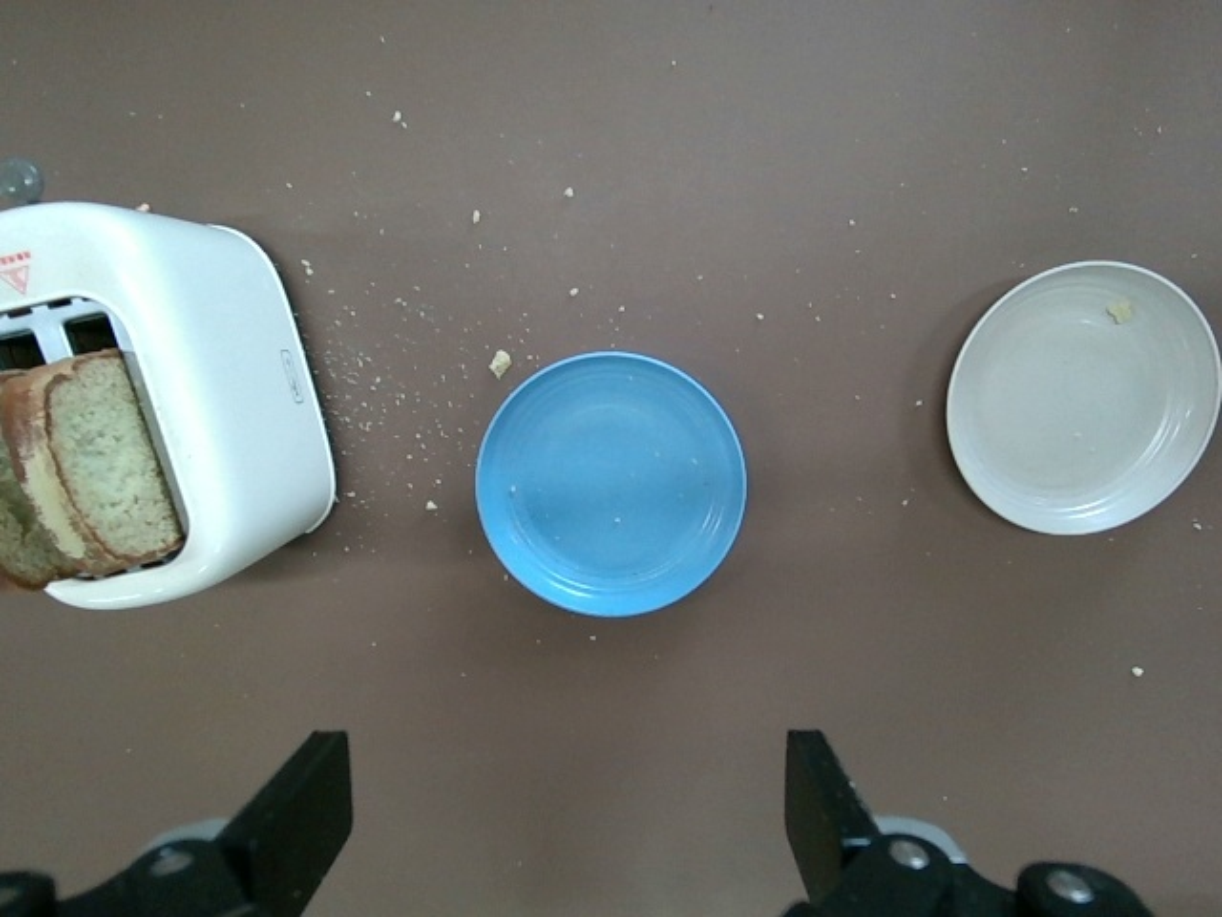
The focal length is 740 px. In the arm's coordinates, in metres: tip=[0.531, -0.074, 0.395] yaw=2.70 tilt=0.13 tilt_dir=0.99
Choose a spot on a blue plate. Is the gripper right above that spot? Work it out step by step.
Blue plate: pixel (608, 469)
Spot straight below the gripper: (613, 436)
Offset right in the picture ≈ -0.005 m
Offset up in the picture ≈ -0.024 m
Picture right, in the arm's axes = (cos(yaw), sin(yaw)) = (cos(2.70), sin(2.70)) = (-0.904, 0.427)
Picture up, in the arm's axes = (-sin(yaw), cos(yaw)) = (-0.427, -0.904)
Move = offset right · picture right + offset up · picture up = -0.005 · (-0.904, 0.427) + (-0.024) · (-0.427, -0.904) = (0.015, 0.020) m
New position = tip + move = (0.531, -0.074) + (0.015, 0.020) = (0.546, -0.054) m
Length of the move = √(0.015² + 0.020²) = 0.025 m
Lined up (within 0.02 m)? 0.025 ≥ 0.02, so no
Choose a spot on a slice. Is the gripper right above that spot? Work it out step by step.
Slice: pixel (73, 428)
Spot straight below the gripper: (613, 436)
Offset right in the picture ≈ -0.268 m
Offset up in the picture ≈ 0.039 m
Picture right, in the arm's axes = (cos(yaw), sin(yaw)) = (cos(2.70), sin(2.70)) = (-0.904, 0.427)
Picture up, in the arm's axes = (-sin(yaw), cos(yaw)) = (-0.427, -0.904)
Move = offset right · picture right + offset up · picture up = -0.268 · (-0.904, 0.427) + 0.039 · (-0.427, -0.904) = (0.226, -0.150) m
New position = tip + move = (0.531, -0.074) + (0.226, -0.150) = (0.757, -0.224) m
Length of the move = √(0.226² + (-0.150)²) = 0.271 m
Lined up (within 0.02 m)? 0.271 ≥ 0.02, so no
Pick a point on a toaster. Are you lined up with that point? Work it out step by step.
Toaster: pixel (180, 295)
Spot straight below the gripper: (613, 436)
Offset right in the picture ≈ -0.233 m
Offset up in the picture ≈ 0.105 m
Picture right, in the arm's axes = (cos(yaw), sin(yaw)) = (cos(2.70), sin(2.70)) = (-0.904, 0.427)
Picture up, in the arm's axes = (-sin(yaw), cos(yaw)) = (-0.427, -0.904)
Move = offset right · picture right + offset up · picture up = -0.233 · (-0.904, 0.427) + 0.105 · (-0.427, -0.904) = (0.166, -0.194) m
New position = tip + move = (0.531, -0.074) + (0.166, -0.194) = (0.697, -0.268) m
Length of the move = √(0.166² + (-0.194)²) = 0.255 m
Lined up (within 0.02 m)? 0.255 ≥ 0.02, so no
